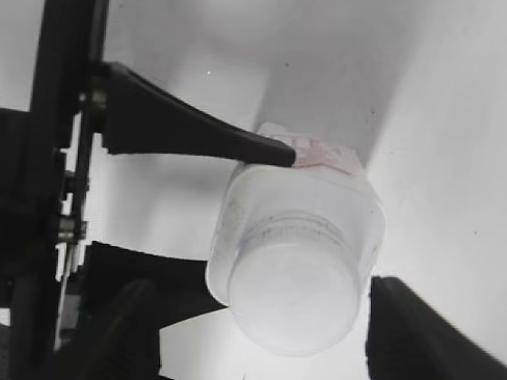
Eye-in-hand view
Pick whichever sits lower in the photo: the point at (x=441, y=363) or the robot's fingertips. The point at (x=441, y=363)
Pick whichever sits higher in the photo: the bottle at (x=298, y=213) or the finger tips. The bottle at (x=298, y=213)
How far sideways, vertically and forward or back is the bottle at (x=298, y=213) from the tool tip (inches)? Right 0.5 in, then up 0.2 in, then forward 1.8 in
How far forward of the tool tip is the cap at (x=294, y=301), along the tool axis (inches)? About 0.9 in
